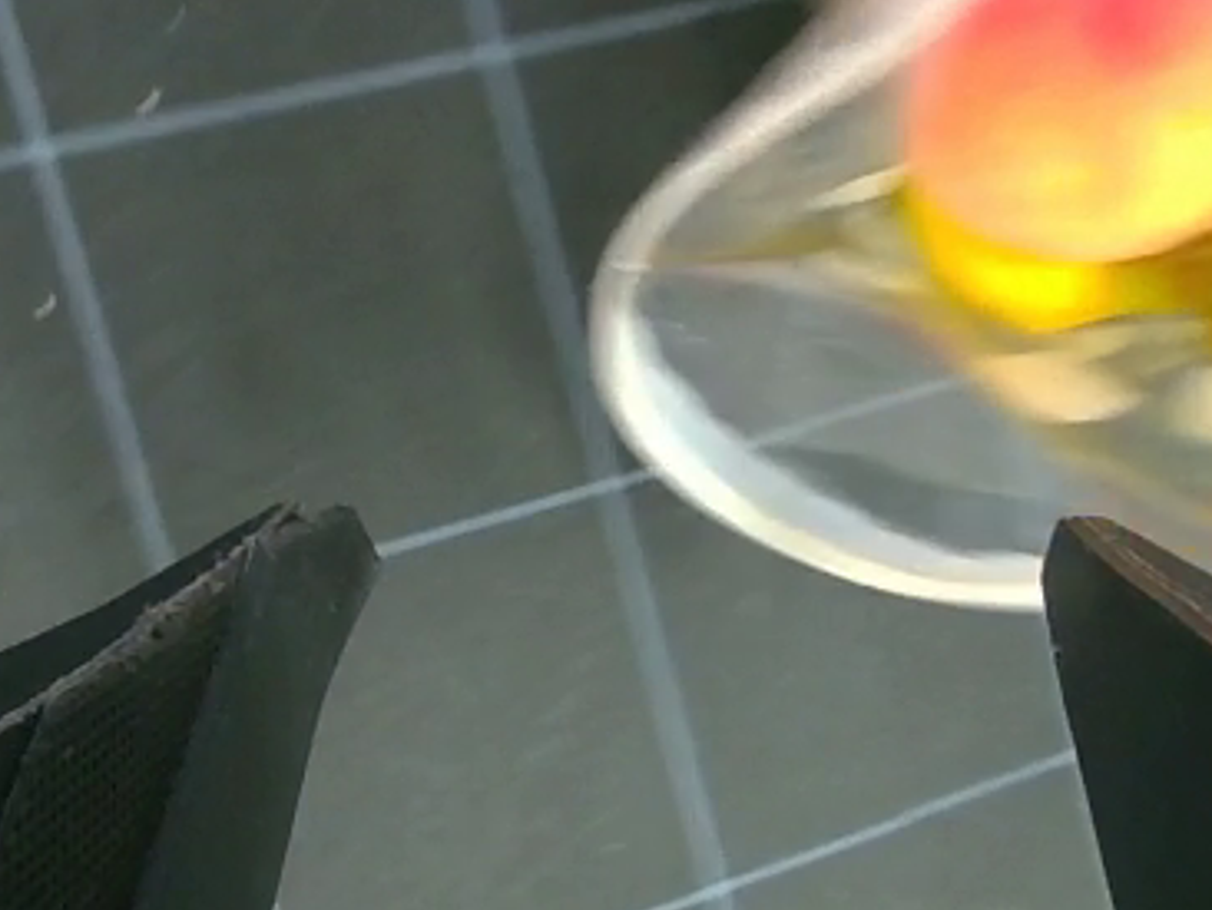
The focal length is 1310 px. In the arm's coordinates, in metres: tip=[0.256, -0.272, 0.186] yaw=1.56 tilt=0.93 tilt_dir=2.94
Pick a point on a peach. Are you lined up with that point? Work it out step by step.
Peach: at (1163, 57)
Spot straight below the gripper: (528, 488)
Offset right in the image ~ 0.089 m
Offset up in the image ~ 0.075 m
Image right, in the arm's axes = (cos(yaw), sin(yaw)) = (cos(1.56), sin(1.56)) = (0.011, 1.000)
Image up, in the arm's axes = (-sin(yaw), cos(yaw)) = (-1.000, 0.011)
Move = offset right * image right + offset up * image up = 0.089 * (0.011, 1.000) + 0.075 * (-1.000, 0.011) = (-0.074, 0.090) m
New position = tip + move = (0.256, -0.272) + (-0.074, 0.090) = (0.182, -0.182) m
Distance to move = sqrt((-0.074)**2 + 0.090**2) = 0.117 m
Lined up (within 0.02 m)? 0.117 >= 0.02, so no
